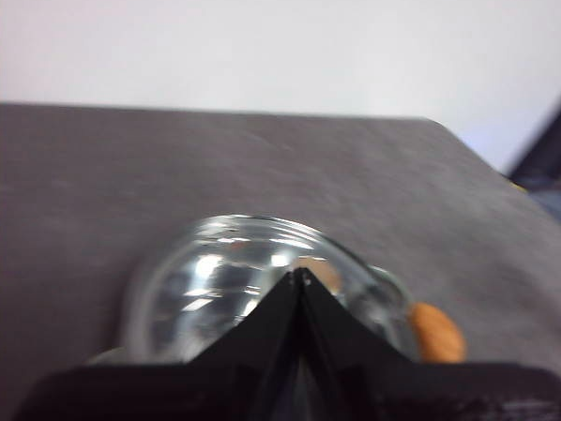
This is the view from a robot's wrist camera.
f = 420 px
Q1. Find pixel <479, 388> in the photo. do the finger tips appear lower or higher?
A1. In the photo, the finger tips appear higher than pixel <479, 388>.

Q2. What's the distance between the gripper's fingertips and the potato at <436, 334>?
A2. The fingertips are 40.9 cm from the potato at <436, 334>.

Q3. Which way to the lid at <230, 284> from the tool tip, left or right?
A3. That's left.

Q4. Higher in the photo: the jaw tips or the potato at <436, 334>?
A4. The jaw tips are higher in the photo.

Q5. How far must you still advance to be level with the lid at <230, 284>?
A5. 22.9 cm in the pointing direction.

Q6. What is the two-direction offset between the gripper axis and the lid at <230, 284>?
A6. The alignment correction needed for the lid at <230, 284> in the tool frame is 6.4 cm to the left and 14.4 cm down.

